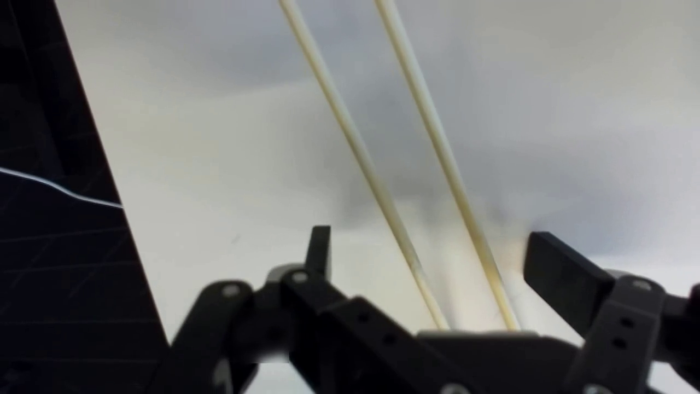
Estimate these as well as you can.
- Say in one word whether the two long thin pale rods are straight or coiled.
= Straight
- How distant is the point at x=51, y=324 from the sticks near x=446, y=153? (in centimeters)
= 167.1
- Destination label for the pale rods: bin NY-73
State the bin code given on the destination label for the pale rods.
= NY-73
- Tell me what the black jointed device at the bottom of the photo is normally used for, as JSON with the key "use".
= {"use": "gripping and holding objects"}
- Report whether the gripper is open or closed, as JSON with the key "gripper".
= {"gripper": "open"}
